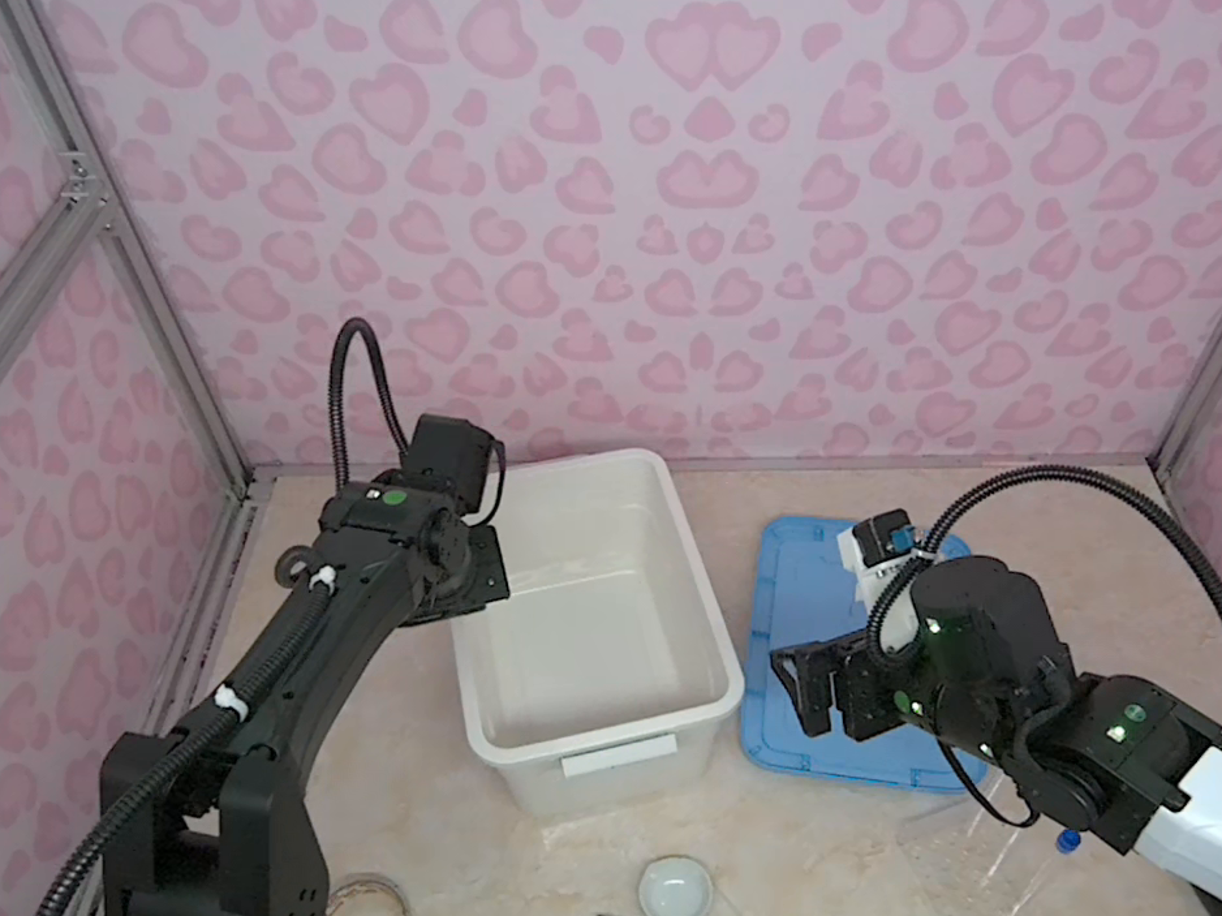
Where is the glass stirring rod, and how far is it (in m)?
(738, 910), 0.880 m
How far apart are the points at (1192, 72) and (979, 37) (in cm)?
20.7
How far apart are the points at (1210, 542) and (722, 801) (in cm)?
72.4
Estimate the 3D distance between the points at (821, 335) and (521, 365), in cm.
35.2
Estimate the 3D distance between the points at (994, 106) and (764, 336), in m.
0.330
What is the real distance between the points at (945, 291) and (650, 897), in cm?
71.1
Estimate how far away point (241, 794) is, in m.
0.462
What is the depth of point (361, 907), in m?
0.883
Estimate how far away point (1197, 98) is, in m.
0.918
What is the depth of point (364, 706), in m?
1.024
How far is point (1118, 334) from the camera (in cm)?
112.3
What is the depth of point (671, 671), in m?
1.025
